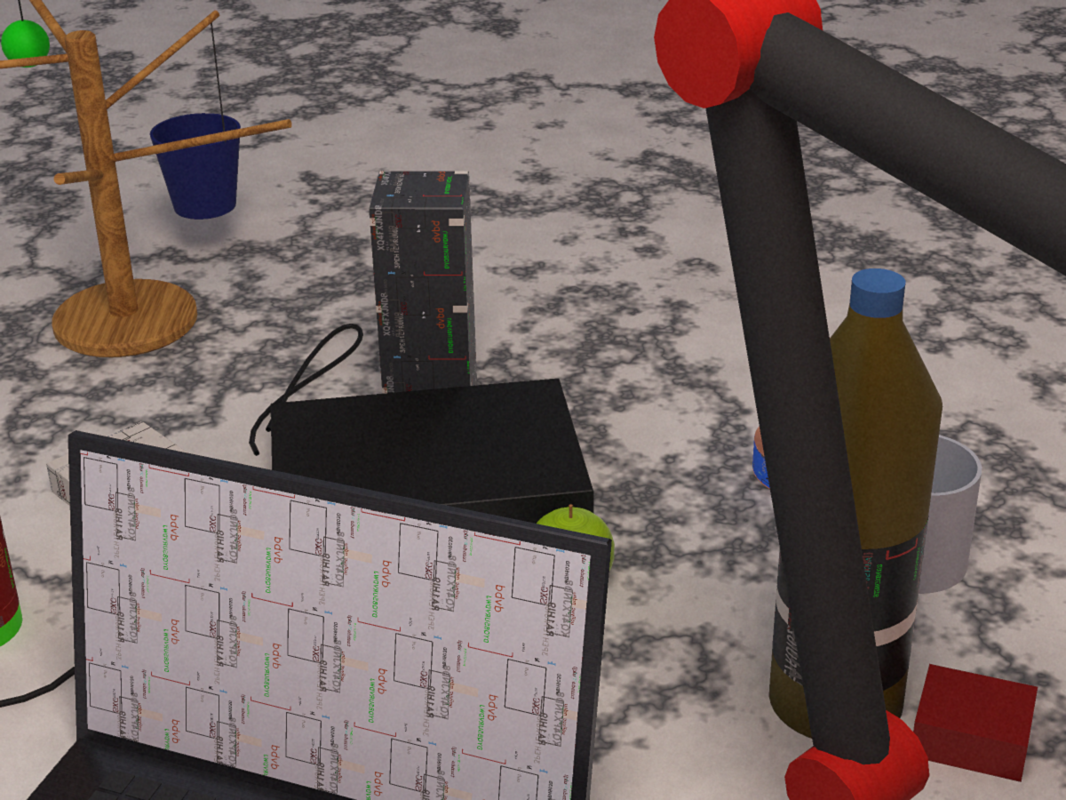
> How far would I have to move to get from the point at (383, 403) to the block located at (975, 722) in a straight line?
0.54 m.
> If you stretched a string from the box located at (443, 446) straight to the ball located at (25, 41), how long would it be?
0.57 m.
> If I'm looking through this camera, how far away is the box located at (443, 446)?
1.31 m.
> Give me the depth of the point at (383, 403).
1.37 m.
> What's the z-distance of the point at (333, 475) from the camera?
1.28 m.
